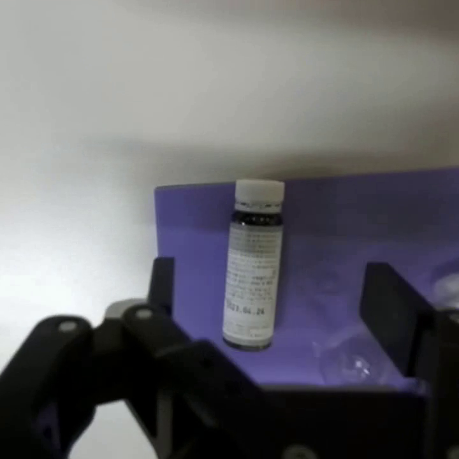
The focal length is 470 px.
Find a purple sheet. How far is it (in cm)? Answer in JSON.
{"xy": [426, 220], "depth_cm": 23.0}
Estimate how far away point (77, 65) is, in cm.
21.6
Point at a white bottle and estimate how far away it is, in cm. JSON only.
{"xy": [255, 228], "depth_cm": 21.0}
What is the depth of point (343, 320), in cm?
23.7
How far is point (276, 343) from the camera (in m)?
0.24
